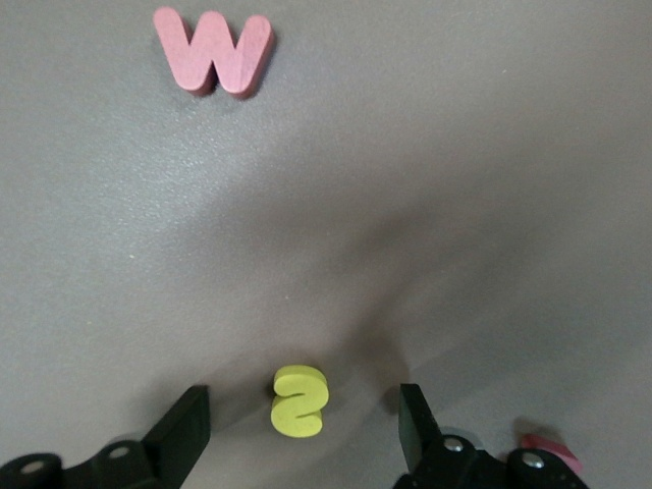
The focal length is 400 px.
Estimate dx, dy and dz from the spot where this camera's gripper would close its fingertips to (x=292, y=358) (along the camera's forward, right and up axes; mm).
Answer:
(-18, -3, 22)

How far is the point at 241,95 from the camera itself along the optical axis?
128 millimetres

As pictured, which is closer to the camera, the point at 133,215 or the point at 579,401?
the point at 133,215

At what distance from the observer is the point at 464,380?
153 millimetres

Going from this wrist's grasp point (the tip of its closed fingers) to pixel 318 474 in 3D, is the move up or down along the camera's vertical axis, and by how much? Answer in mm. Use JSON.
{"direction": "down", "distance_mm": 26}

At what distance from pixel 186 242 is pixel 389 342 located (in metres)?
0.082

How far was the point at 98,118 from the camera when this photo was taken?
0.130 meters

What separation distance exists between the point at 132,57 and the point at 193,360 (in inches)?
4.16

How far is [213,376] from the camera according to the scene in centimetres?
14.6

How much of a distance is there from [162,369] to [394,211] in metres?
0.102

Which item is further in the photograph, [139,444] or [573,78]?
[573,78]

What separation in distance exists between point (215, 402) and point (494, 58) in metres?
0.159

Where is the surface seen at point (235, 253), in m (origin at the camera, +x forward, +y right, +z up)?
(0.140, -0.033, -0.001)

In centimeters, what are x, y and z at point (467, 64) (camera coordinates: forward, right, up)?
(13.5, 4.7, 6.3)

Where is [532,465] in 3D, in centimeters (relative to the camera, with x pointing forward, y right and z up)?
(9.8, 5.1, -5.4)

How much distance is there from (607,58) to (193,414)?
19.2cm

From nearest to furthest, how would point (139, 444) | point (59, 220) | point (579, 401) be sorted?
point (139, 444), point (59, 220), point (579, 401)

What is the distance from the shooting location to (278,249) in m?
0.140

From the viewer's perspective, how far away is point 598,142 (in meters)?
0.142

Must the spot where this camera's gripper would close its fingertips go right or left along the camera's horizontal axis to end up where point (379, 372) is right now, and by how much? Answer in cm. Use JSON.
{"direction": "right", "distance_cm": 2.9}

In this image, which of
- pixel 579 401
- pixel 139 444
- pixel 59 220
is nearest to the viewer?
pixel 139 444

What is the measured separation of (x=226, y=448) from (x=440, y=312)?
97 mm

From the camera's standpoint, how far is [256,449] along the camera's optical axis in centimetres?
15.1

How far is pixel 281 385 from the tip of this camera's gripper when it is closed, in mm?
28

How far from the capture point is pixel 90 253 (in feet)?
0.447

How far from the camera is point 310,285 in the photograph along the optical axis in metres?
0.143
